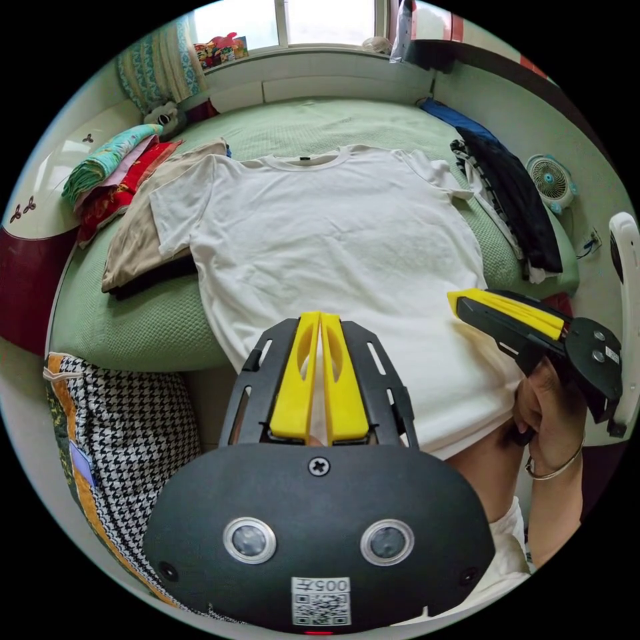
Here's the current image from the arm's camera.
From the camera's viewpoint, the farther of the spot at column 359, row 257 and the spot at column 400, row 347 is the spot at column 359, row 257.
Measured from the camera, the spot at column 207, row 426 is 59 cm away.
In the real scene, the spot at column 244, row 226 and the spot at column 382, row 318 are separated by 26 cm, point to point.
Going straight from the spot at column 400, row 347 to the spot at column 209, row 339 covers 27 cm.
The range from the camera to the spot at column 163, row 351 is 25 cm.
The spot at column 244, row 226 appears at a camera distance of 27 cm.
